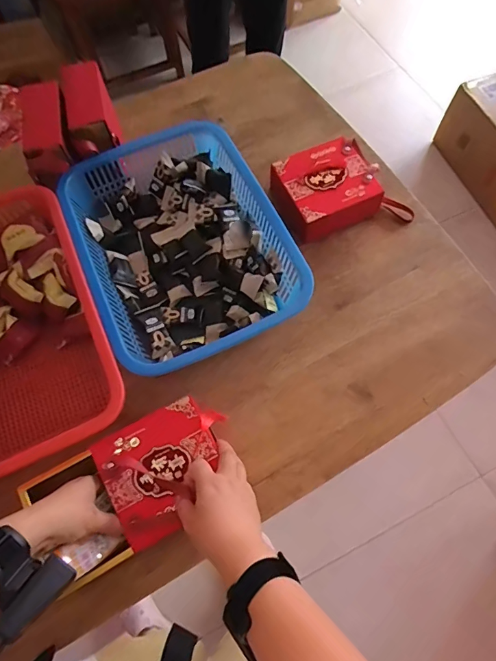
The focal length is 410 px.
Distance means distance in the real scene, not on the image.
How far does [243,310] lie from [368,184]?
0.28 meters

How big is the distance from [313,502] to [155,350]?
80.3cm

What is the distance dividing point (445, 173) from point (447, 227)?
0.22m

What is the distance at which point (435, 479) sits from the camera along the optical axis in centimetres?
121.7

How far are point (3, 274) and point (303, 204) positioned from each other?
46.9 centimetres

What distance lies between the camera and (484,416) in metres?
1.29

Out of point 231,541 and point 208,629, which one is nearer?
point 231,541

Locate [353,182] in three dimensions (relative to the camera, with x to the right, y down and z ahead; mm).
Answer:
(167, -235, 651)

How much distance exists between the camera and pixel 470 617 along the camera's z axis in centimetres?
104.9

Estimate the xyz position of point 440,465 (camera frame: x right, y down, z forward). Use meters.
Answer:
(0.580, 0.407, 1.238)

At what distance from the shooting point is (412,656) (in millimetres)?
1030

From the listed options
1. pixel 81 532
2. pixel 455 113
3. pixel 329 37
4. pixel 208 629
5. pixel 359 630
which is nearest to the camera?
pixel 81 532

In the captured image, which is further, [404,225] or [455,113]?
[455,113]

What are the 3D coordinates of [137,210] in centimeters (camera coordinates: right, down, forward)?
(-18.5, -20.1, 68.7)

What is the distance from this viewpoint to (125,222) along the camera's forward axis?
27.03 inches

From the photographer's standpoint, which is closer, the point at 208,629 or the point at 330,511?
the point at 208,629

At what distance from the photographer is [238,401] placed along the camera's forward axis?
22.98 inches

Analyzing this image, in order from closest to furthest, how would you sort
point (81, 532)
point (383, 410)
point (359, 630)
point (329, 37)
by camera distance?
point (81, 532) < point (383, 410) < point (359, 630) < point (329, 37)

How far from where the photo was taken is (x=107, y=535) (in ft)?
1.53

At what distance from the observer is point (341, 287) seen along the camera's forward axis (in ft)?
2.12

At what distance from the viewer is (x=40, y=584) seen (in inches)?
14.97

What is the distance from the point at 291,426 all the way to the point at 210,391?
0.12m

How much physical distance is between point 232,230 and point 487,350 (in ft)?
1.35
